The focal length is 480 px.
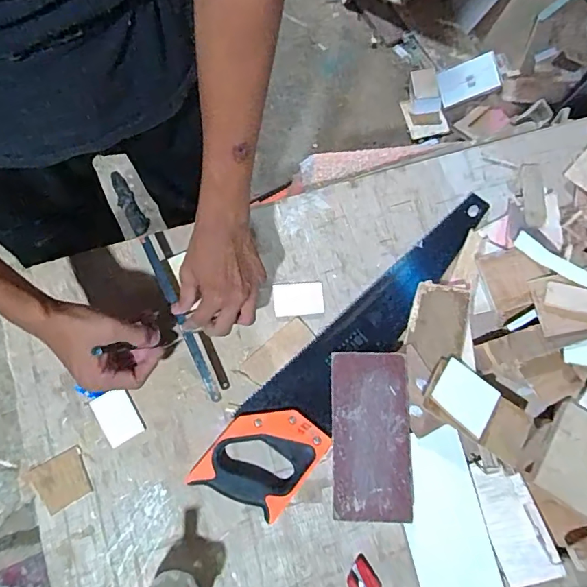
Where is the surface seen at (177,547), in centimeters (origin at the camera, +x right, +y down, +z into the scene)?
(-13.7, 30.0, 56.0)

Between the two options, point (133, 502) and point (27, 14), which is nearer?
point (27, 14)

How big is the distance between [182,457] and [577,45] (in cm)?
156.3

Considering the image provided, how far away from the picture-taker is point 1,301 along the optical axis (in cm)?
44.0

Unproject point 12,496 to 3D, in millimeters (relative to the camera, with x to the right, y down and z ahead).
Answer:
(-693, 499, 1165)

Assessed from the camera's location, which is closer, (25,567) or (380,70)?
(25,567)

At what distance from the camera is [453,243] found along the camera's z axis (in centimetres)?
66.2

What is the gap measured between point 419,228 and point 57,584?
628 mm

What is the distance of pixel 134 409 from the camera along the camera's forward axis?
589mm

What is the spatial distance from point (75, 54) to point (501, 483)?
62.4 cm

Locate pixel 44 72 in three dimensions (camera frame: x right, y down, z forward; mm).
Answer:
(-192, -170, 369)

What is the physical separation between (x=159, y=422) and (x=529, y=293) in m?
0.49

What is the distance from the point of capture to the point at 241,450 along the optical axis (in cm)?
58.6

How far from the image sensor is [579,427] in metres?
0.57

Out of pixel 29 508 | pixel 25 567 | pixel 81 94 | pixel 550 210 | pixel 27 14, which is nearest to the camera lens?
pixel 27 14

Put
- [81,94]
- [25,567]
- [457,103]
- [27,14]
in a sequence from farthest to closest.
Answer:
[457,103] > [25,567] > [81,94] > [27,14]

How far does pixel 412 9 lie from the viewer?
1.61 m

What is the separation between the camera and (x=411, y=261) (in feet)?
2.12

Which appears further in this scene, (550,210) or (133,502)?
(550,210)

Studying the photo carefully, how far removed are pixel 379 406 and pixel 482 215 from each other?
30.9 centimetres

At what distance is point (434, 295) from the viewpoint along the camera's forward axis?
2.042ft

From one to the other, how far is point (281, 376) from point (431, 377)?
0.19 meters

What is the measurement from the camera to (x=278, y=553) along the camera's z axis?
1.860 ft
